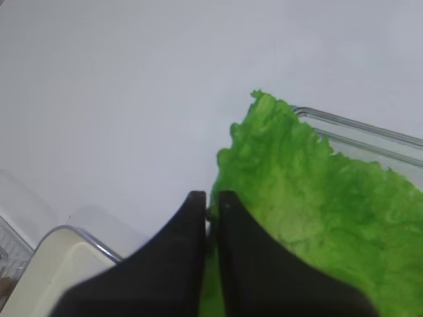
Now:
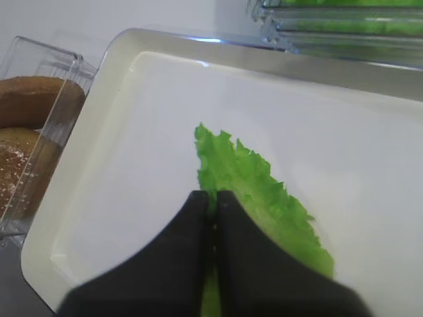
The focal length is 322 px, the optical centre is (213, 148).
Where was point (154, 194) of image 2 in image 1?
out of view
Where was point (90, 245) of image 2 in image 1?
out of view
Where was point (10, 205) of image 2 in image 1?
out of view
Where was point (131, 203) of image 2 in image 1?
out of view
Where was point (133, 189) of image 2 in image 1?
out of view
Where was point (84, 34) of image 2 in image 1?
[28, 188]
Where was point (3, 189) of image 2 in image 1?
out of view
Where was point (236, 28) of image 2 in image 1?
hidden
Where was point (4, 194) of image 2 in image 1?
out of view
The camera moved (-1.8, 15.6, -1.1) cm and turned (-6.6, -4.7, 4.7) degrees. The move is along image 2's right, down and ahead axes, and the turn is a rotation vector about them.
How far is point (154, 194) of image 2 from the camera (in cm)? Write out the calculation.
In image 1: out of view, so can't triangulate
Estimated depth ~ 27.3 cm
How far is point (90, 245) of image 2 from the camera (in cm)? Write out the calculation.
In image 1: out of view, so can't triangulate
Estimated depth ~ 29.6 cm
